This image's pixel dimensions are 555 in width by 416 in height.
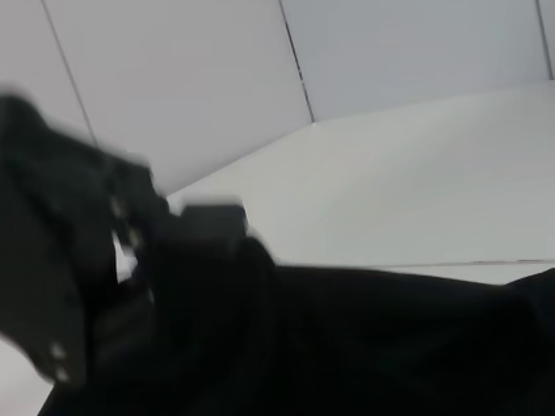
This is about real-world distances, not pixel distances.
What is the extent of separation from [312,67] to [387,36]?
15.1cm

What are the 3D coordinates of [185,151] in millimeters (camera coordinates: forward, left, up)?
(1130, 130, 80)

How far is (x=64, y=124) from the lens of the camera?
39.41 inches

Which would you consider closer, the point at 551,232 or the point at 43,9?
the point at 551,232

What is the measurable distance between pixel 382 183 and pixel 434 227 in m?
0.193

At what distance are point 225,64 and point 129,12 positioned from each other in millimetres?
172

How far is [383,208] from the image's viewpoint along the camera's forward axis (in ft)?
2.356

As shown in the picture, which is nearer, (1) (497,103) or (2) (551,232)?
(2) (551,232)

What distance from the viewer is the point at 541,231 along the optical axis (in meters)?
0.540

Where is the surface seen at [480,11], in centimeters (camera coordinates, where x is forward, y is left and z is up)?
(105.0, -26.9, 26.0)

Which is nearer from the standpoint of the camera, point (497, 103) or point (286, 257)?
point (286, 257)

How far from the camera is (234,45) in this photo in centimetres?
119.1

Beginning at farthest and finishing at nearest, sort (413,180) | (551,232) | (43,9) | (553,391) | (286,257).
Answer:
(43,9)
(413,180)
(286,257)
(551,232)
(553,391)

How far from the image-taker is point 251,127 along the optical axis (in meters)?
1.216

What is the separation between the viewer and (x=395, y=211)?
0.693 m

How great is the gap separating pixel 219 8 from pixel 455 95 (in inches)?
14.38

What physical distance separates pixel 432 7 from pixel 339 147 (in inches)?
9.22

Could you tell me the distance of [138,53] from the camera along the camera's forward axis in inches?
42.26

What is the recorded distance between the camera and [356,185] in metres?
0.827

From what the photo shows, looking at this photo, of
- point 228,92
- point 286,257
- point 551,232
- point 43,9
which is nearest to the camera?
point 551,232

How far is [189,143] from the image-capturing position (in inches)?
44.71

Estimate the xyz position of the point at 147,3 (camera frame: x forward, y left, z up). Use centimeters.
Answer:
(108.2, 17.4, 27.5)

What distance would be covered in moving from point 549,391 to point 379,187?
0.479m
